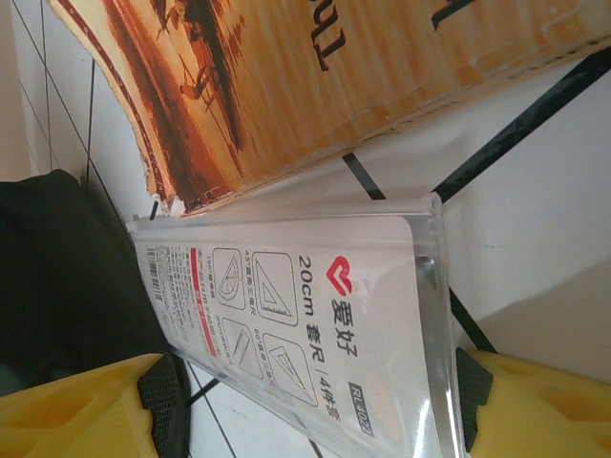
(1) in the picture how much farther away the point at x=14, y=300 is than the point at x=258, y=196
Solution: by 93 millimetres
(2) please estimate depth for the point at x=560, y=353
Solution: Around 75 millimetres.
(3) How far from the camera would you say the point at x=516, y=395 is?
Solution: Its depth is about 67 millimetres.
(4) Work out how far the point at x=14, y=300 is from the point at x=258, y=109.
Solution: Straight line: 223 millimetres.
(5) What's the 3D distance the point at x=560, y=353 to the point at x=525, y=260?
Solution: That's roughly 20 millimetres.
